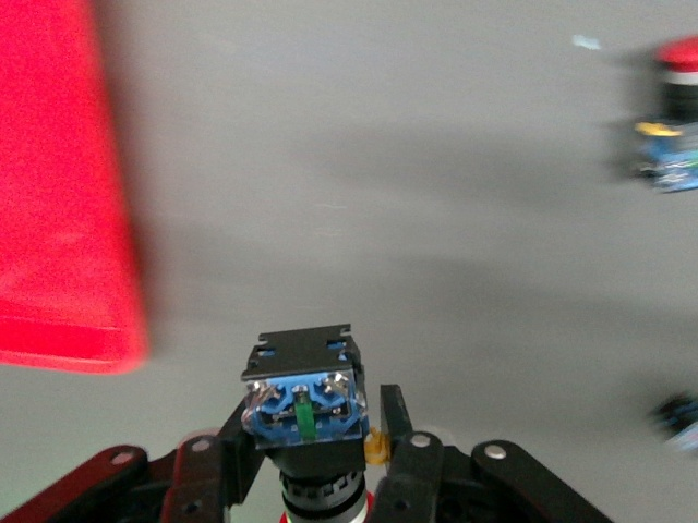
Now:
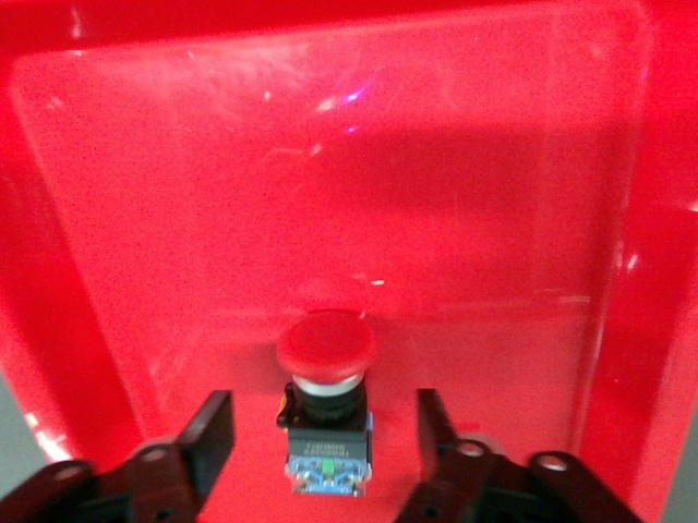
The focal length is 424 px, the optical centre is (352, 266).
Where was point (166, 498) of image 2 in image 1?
on the gripper
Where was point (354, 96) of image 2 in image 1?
out of view
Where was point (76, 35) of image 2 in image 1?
out of view
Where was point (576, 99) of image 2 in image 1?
out of view
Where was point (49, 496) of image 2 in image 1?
on the gripper
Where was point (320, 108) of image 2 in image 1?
out of view
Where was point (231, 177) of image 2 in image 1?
out of view
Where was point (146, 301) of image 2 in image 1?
out of view
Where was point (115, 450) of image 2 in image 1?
out of view
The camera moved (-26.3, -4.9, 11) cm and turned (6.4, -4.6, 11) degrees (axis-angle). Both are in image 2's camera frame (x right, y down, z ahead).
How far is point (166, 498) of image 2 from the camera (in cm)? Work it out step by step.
In image 1: it moves with the camera, so can't triangulate
Estimated depth ≈ 8.7 cm
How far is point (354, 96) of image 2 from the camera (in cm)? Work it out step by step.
In image 1: out of view, so can't triangulate
Estimated depth ≈ 14.3 cm
